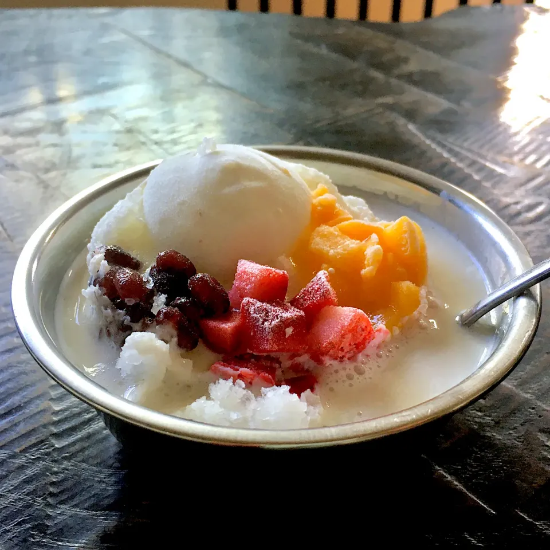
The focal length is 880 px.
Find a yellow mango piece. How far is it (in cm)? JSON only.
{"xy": [407, 248], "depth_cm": 29.0}
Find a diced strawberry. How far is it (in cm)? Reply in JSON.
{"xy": [272, 327], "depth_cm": 25.9}
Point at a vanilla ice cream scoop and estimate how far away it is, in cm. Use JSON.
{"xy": [226, 207], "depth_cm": 29.6}
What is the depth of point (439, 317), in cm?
29.2
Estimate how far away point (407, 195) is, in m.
0.345
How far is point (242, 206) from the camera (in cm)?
29.6
